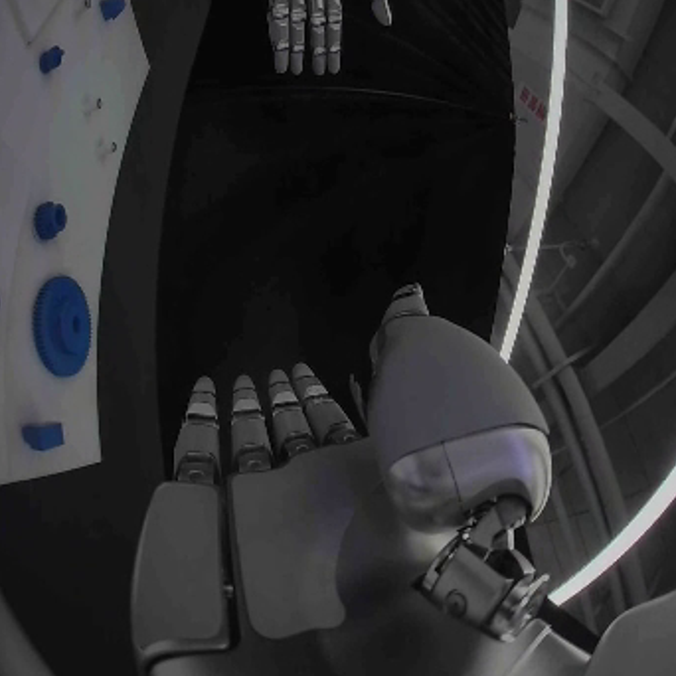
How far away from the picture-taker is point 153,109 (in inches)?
10.33

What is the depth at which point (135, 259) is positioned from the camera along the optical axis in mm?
272

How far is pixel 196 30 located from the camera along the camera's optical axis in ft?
1.097

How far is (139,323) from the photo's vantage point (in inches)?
11.33

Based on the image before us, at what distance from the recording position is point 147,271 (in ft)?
1.004

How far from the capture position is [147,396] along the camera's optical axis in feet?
0.987

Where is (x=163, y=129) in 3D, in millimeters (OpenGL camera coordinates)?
(-275, 239, -302)

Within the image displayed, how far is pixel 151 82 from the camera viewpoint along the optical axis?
0.240 m

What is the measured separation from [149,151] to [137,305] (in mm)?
169

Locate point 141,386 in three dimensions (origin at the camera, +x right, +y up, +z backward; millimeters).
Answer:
(-247, -57, -286)

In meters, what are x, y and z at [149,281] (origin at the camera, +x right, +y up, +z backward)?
(-0.261, 0.052, -0.312)

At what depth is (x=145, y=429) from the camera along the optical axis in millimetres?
285

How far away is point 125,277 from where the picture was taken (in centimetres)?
25.2
